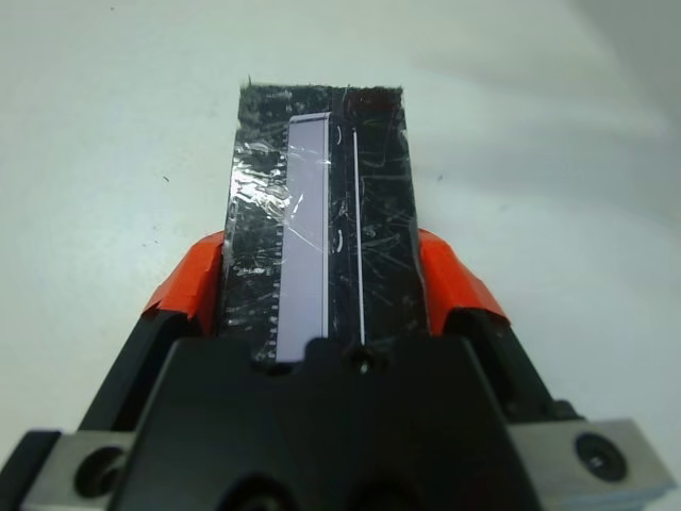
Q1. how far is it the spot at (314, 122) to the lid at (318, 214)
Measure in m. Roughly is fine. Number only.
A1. 0.04

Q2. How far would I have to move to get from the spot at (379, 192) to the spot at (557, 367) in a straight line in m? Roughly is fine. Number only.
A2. 0.09

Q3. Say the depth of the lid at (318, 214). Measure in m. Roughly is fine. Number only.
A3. 0.11

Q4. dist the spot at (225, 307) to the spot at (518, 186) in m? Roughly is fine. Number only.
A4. 0.15

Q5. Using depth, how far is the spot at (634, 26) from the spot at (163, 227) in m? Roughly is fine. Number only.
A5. 0.43

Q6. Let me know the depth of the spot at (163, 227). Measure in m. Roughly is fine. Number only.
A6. 0.12

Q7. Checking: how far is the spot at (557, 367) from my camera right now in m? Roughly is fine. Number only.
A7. 0.12

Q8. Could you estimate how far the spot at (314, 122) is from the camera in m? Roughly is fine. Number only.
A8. 0.12

